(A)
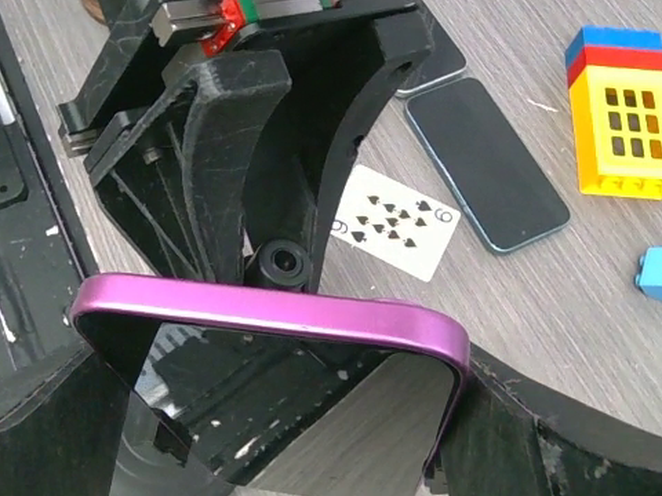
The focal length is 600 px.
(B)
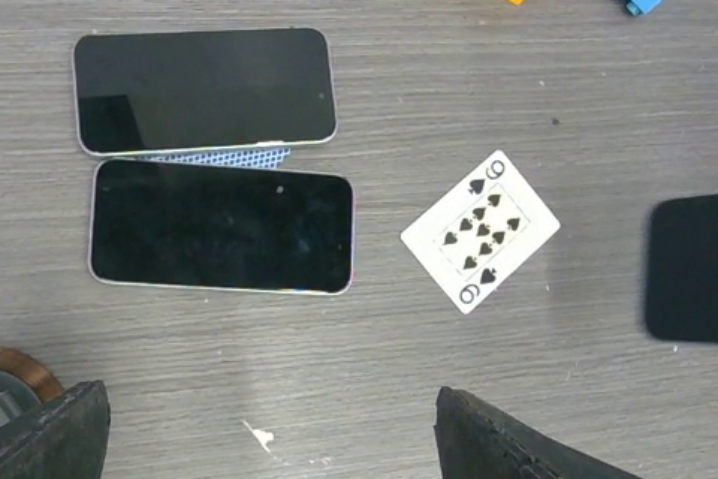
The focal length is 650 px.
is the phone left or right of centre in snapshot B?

left

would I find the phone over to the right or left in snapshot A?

right

